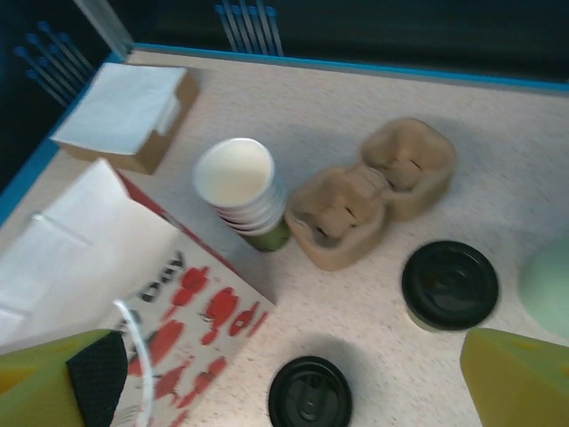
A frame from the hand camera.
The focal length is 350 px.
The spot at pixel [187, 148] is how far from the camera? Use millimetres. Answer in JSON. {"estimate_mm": 640}
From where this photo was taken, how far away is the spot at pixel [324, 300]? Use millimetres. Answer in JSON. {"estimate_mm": 462}
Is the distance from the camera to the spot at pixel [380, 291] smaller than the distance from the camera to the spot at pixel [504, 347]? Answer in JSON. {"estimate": false}
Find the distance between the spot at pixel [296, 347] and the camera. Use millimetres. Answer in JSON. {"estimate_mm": 443}
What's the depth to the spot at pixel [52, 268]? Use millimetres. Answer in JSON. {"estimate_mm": 306}
